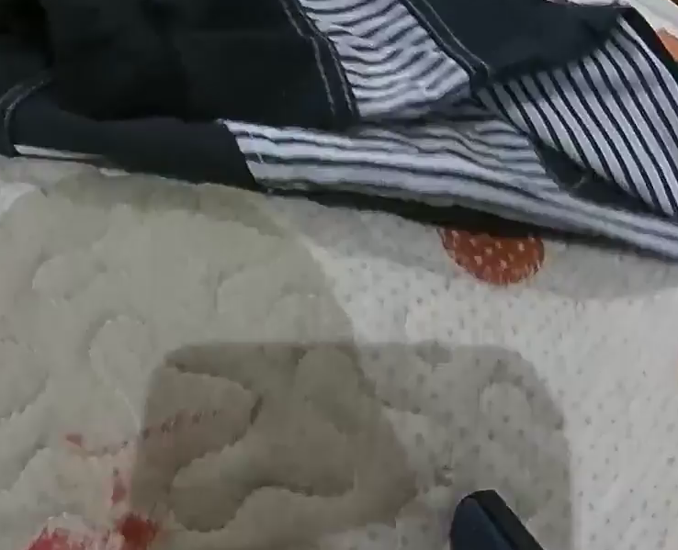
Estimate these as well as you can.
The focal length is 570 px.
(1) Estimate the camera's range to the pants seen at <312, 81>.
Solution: 146 mm
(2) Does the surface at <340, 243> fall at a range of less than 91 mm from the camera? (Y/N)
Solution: N
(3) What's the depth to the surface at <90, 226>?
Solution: 120 mm
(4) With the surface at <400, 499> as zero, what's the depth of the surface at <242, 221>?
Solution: 31 mm
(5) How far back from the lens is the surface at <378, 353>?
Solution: 118 mm
